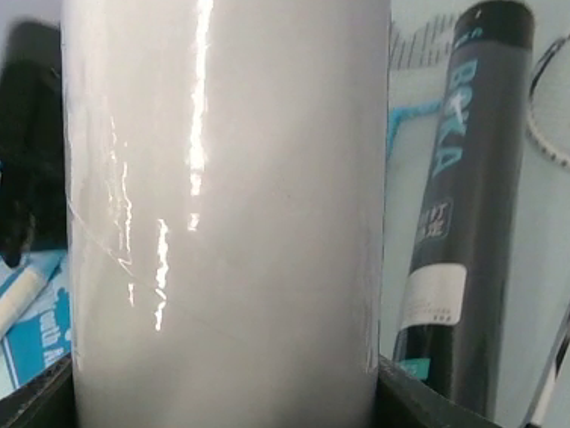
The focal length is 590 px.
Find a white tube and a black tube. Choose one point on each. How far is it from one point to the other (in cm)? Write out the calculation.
White tube: at (226, 50), depth ~ 9.0 cm
Black tube: at (451, 325), depth ~ 35.7 cm
Difference in the image plane ~ 14.6 cm
Depth difference = 35.7 - 9.0 = 26.7 cm
Distance = sqrt(difference in the image plane**2 + depth difference**2) = sqrt(14.6**2 + 26.7**2) = 30.4 cm
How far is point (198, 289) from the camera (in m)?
0.095
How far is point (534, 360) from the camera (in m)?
0.392
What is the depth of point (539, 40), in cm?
55.0
